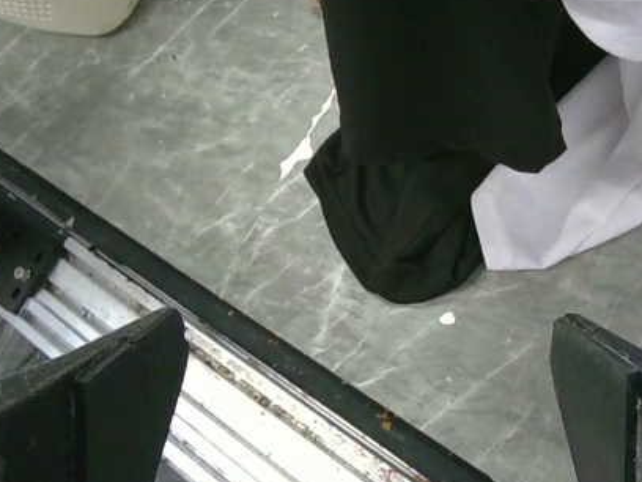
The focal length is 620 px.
- Which one is deeper in the image, the point at (x=413, y=125) or the point at (x=57, y=70)?
- Between the point at (x=57, y=70) and the point at (x=413, y=125), the one lying at greater depth is the point at (x=57, y=70).
- How far does the camera sit from the point at (x=331, y=364)? Measure in centimeters. No need to be exact.
- From the lens, the point at (x=331, y=364) is about 44 cm away.
- How do the point at (x=523, y=271) and the point at (x=166, y=29) compare, which is closer to the camera?
- Of the point at (x=523, y=271) and the point at (x=166, y=29), the one in front from the camera's view is the point at (x=523, y=271).
- Along the viewing direction, how far away is the point at (x=515, y=63)? Measure in centimeters. No need to be exact.
- The point at (x=515, y=63) lies at roughly 23 cm from the camera.
- What distance is the point at (x=121, y=93) from the camera at? Measure in centimeters. No need to be exact.
- The point at (x=121, y=93) appears at a camera distance of 58 cm.
